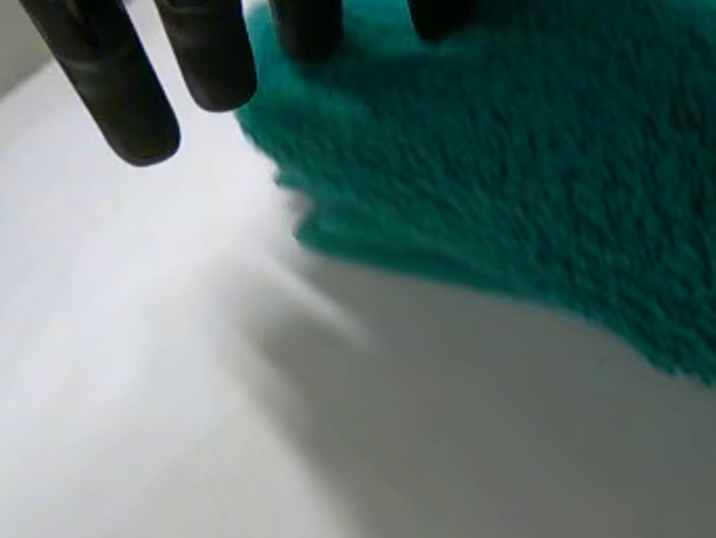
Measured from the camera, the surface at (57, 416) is 23.4 cm away.
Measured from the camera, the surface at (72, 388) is 24.0 cm away.
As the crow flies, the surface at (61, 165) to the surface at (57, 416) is 20.3 cm.
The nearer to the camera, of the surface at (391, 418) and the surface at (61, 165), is the surface at (391, 418).
